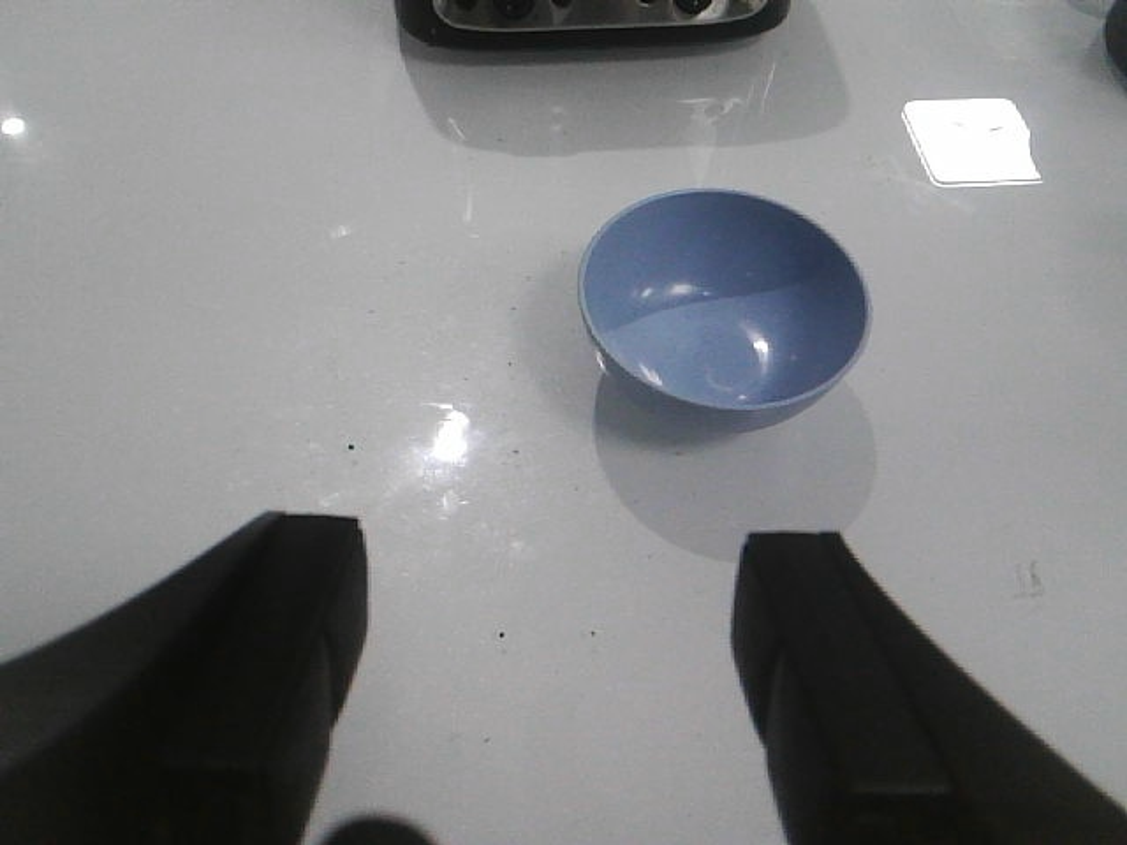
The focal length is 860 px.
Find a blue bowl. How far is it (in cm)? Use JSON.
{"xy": [722, 303], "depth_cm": 45.7}
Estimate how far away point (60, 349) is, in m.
0.44
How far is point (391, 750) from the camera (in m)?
0.33
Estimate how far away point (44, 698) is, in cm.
7.2
